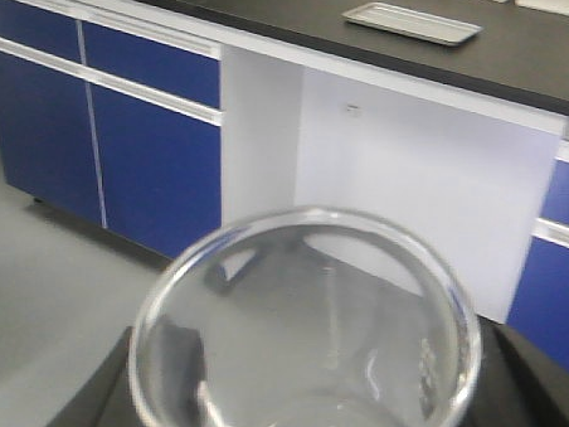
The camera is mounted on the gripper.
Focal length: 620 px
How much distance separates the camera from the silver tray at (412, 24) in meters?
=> 1.17
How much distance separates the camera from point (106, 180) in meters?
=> 1.64
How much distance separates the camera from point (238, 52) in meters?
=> 1.30
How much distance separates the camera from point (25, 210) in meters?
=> 1.95
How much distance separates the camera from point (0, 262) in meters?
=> 1.73
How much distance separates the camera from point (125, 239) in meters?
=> 1.84
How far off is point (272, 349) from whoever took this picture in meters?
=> 0.13
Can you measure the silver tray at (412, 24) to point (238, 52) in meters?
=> 0.36
